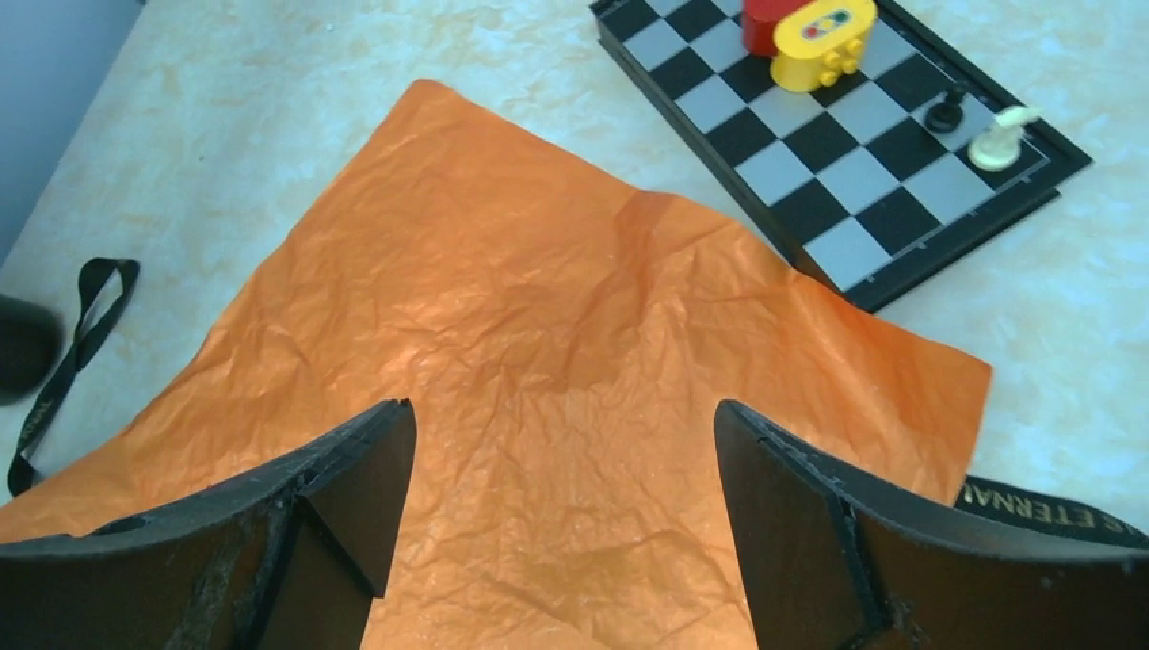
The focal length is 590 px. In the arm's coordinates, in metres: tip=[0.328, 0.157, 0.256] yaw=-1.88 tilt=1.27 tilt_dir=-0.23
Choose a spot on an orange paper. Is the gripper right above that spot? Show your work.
Orange paper: pixel (525, 294)
Spot straight below the gripper: (661, 504)
Gap right in the picture ≈ -0.091 m
Gap up in the picture ≈ 0.150 m
Picture right, in the arm's axes = (cos(yaw), sin(yaw)) = (cos(-1.88), sin(-1.88)) = (-0.304, -0.953)
Picture up, in the arm's axes = (-sin(yaw), cos(yaw)) = (0.953, -0.304)
Move = gap right × picture right + gap up × picture up = -0.091 × (-0.304, -0.953) + 0.150 × (0.953, -0.304) = (0.171, 0.041) m
Target = tip + move = (0.328, 0.157) + (0.171, 0.041) = (0.499, 0.198) m
Distance to move = √(0.171² + 0.041²) = 0.176 m
Lined up (within 0.02 m)? 0.176 ≥ 0.02, so no
